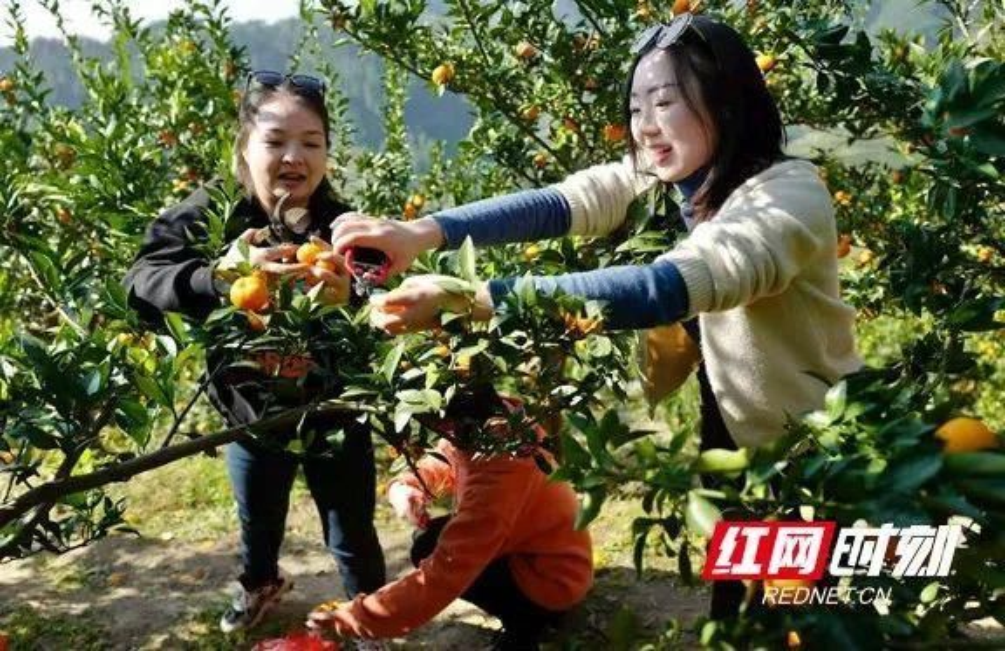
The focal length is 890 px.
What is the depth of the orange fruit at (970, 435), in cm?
77.5
